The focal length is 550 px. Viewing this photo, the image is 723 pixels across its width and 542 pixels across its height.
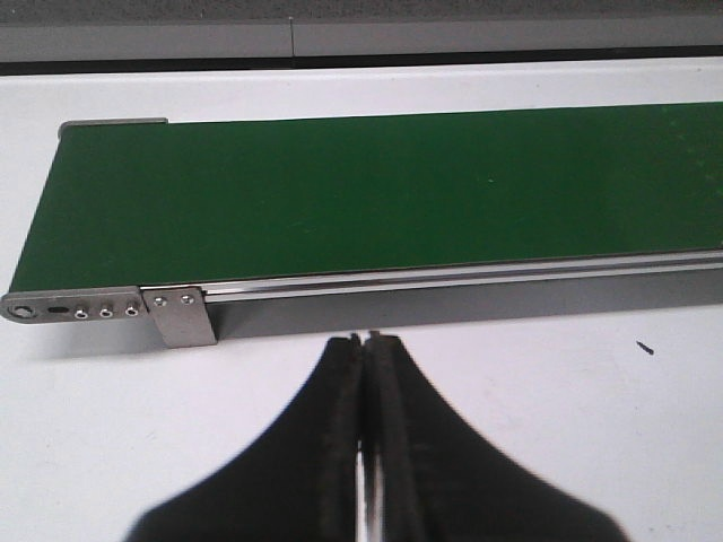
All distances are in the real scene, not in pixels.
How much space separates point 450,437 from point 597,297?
38.3 centimetres

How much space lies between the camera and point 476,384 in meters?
0.374

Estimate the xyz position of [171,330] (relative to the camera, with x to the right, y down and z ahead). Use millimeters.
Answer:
(-124, 55, 362)

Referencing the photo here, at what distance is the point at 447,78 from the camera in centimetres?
58.8

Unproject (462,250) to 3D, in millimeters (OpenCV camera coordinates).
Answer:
(64, 3, 355)

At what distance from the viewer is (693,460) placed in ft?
1.140

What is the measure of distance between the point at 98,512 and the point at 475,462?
1.046 ft

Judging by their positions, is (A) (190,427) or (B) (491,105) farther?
(B) (491,105)

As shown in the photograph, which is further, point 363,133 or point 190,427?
point 363,133

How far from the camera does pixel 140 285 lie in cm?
32.9

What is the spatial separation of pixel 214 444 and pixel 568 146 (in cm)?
32.7

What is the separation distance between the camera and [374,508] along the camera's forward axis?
0.079 meters

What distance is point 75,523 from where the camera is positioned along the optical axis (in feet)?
1.021

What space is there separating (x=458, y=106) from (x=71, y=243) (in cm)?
37.5

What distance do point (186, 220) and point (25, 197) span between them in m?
0.191

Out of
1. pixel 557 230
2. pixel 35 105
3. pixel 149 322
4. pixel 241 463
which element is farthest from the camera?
pixel 35 105

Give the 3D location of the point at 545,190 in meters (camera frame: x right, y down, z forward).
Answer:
(0.129, -0.039, 0.393)

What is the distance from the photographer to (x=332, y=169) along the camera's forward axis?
0.399m

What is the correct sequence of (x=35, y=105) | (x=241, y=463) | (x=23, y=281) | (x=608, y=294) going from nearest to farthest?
(x=241, y=463) → (x=23, y=281) → (x=608, y=294) → (x=35, y=105)

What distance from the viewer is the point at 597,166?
1.344ft

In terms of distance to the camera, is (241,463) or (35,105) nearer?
(241,463)

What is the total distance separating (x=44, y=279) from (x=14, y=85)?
0.324 metres

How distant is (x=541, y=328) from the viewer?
0.403 meters
